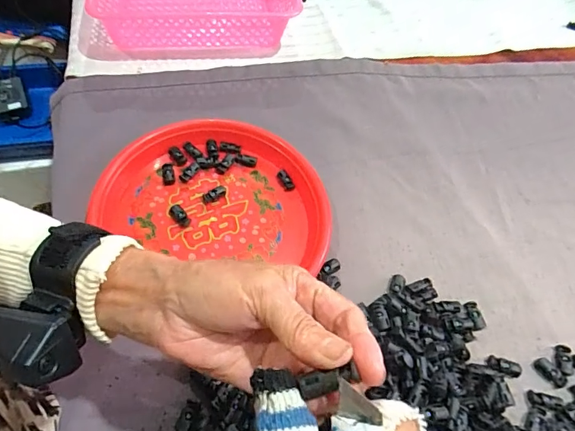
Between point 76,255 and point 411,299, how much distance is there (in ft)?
1.083

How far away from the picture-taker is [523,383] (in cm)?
43.9

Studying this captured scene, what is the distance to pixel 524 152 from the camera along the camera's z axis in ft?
1.987

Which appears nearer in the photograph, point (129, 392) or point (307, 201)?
point (129, 392)

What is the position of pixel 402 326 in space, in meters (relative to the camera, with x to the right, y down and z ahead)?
(0.104, 0.102, 0.415)

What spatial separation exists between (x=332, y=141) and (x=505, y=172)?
0.228 m

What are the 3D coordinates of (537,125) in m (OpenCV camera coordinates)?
(0.354, -0.131, 0.634)

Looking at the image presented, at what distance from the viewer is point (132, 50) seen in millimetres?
607

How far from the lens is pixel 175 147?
20.02 inches

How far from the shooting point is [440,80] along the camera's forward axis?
2.178 feet

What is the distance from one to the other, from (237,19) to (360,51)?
0.216m

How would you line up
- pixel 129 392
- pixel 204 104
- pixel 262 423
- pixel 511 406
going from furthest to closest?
pixel 204 104
pixel 511 406
pixel 129 392
pixel 262 423

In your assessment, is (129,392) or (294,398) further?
(129,392)

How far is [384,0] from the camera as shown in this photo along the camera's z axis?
770 mm

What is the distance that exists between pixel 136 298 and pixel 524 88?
0.672 metres

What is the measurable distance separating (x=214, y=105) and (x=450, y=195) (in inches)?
13.00

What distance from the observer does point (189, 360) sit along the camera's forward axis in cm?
22.5

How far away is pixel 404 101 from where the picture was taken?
62.4 centimetres

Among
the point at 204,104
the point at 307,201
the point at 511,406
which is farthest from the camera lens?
the point at 204,104

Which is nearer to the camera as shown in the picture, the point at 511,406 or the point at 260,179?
the point at 511,406

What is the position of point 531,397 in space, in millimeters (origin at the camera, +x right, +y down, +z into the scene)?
(224, 167, 433)

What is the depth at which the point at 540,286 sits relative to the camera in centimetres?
50.0

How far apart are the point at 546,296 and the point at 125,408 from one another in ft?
1.461
